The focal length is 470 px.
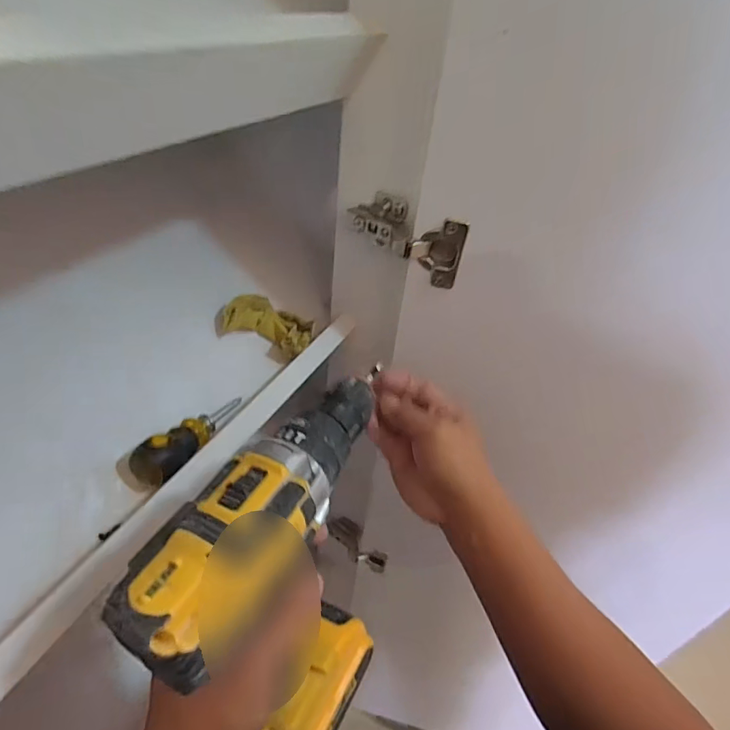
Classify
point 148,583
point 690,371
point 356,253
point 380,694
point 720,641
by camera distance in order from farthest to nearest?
point 720,641 > point 380,694 > point 690,371 > point 356,253 > point 148,583

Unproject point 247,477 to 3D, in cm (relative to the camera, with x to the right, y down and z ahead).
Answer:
(-6.2, 6.0, 25.0)

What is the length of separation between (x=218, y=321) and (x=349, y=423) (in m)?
0.204

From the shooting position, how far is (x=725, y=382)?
0.634 m

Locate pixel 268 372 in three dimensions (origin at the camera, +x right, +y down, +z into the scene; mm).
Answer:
(-94, 7, 460)

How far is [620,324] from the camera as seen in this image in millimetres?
762

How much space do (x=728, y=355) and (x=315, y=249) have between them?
57.2cm

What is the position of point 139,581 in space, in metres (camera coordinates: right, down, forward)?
(-0.100, 0.096, 0.209)

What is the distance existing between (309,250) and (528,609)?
471mm

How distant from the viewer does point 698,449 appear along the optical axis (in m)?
0.641

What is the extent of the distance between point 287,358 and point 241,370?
0.045m

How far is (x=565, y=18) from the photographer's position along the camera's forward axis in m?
0.563

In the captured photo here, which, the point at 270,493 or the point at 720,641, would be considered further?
the point at 720,641

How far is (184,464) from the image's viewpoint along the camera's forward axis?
0.336 metres

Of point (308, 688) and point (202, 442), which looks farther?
point (202, 442)

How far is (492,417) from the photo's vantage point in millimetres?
785

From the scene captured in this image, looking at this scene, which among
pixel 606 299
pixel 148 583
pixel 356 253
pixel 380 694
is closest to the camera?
pixel 148 583

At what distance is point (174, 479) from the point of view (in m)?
0.326

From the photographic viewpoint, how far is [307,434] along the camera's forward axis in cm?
27.5

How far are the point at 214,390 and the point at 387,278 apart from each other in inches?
7.75

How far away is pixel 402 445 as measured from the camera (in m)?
0.397

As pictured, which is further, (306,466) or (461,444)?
(461,444)

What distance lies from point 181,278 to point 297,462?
24.8cm
